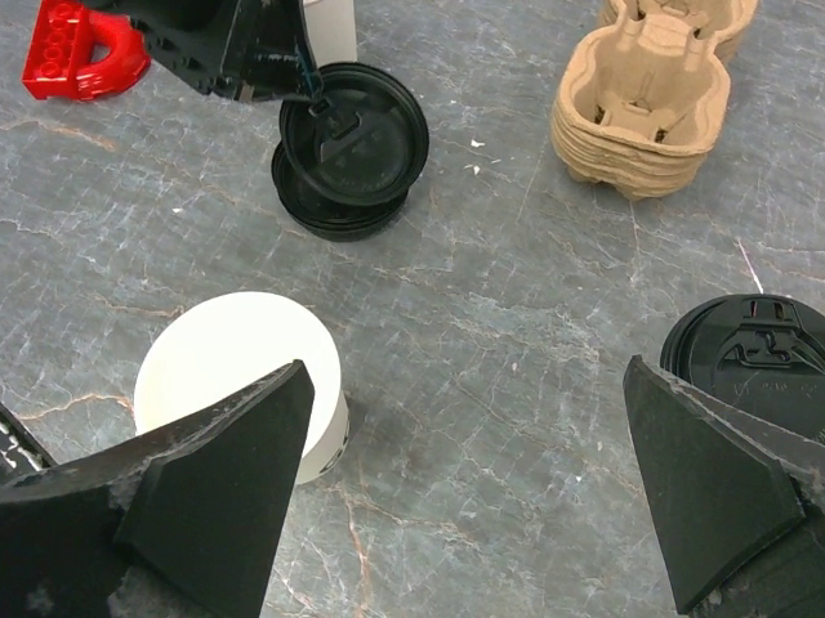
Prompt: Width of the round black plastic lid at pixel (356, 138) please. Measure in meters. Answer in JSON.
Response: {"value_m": 0.087}

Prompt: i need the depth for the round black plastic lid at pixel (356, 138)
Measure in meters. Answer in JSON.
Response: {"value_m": 0.358}

